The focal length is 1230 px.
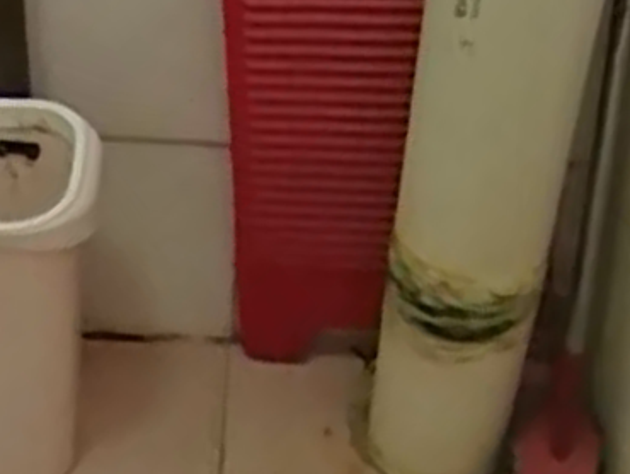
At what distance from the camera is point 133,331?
1.06m

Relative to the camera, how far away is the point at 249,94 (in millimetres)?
910

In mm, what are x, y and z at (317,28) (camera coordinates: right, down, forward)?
(2, -148, 869)

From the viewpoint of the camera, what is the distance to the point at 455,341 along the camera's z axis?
896mm

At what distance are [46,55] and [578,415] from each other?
0.48 meters

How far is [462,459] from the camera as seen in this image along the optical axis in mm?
987

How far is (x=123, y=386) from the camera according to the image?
1032 millimetres

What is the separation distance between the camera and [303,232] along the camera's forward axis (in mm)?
944

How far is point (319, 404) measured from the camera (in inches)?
41.53

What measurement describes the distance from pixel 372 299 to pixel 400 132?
14.6cm

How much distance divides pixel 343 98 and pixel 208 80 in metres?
0.11

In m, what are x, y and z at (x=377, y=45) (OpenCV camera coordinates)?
(0.044, -0.137, 0.874)

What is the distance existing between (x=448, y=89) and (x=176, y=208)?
0.901ft

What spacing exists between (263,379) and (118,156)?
9.13 inches

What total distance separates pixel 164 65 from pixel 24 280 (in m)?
0.19

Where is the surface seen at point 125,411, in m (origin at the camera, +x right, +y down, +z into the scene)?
(-0.156, 0.142, 1.016)

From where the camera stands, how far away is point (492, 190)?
83.0 centimetres

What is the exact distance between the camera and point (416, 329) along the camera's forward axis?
91.7cm
